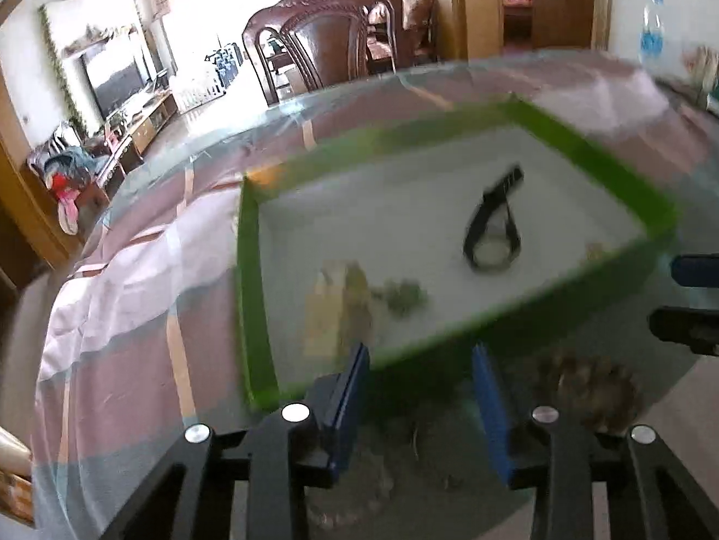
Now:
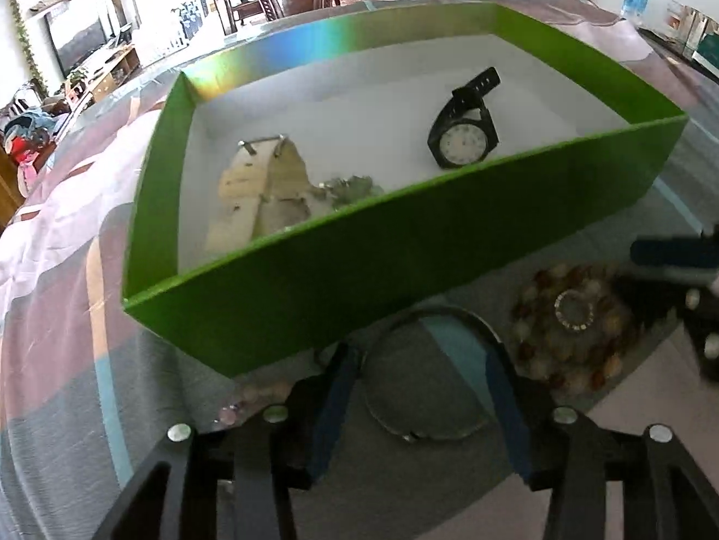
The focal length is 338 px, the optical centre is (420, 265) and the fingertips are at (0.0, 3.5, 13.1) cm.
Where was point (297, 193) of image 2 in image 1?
[361, 300]
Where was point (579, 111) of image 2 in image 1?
[592, 204]
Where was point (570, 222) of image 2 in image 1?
[585, 312]
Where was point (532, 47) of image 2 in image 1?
[552, 143]
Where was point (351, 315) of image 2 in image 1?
[407, 399]
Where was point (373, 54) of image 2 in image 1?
[412, 155]
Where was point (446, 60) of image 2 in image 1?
[476, 154]
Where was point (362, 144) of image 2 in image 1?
[408, 247]
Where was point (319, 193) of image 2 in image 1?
[377, 294]
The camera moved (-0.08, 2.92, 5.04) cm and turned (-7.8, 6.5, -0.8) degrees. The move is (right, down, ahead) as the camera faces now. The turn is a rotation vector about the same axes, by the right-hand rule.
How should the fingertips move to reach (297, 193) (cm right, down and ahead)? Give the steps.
In image 1: (361, 300)
Lens distortion: too large to triangulate
Depth ≈ 16.3 cm
Right of the camera ≈ -6.3 cm
Down from the camera ≈ -3.7 cm
From the fingertips = (right, down, depth) − fingertips = (-6.3, -3.7, 16.3) − (0.0, 3.5, 13.1) = (-6.3, -7.2, 3.2) cm
If I closed now, would that point be between the fingertips? no
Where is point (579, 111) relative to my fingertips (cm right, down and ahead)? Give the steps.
In image 1: (592, 204)
Lens distortion: too large to triangulate
Depth ≈ 21.8 cm
Right of the camera ≈ 12.2 cm
Down from the camera ≈ -11.7 cm
From the fingertips = (right, down, depth) − fingertips = (12.2, -11.7, 21.8) − (0.0, 3.5, 13.1) = (12.2, -15.2, 8.7) cm
If I closed now, would that point be between the fingertips? no
